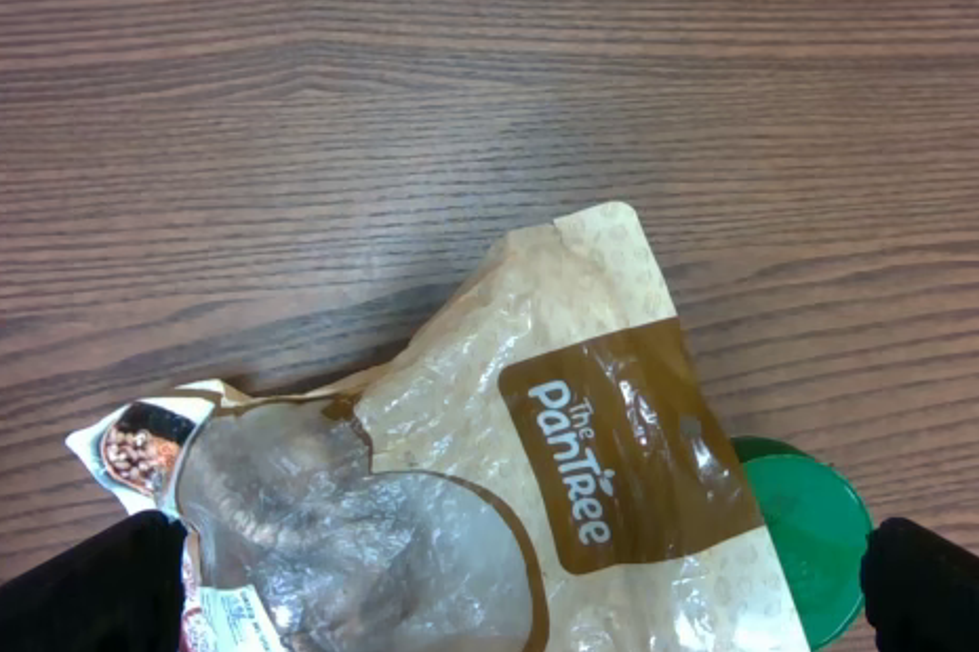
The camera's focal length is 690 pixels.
Is the green-lidded jar at (813, 512) less than 7 cm away from the gripper tips or not? (yes/no)
Answer:
no
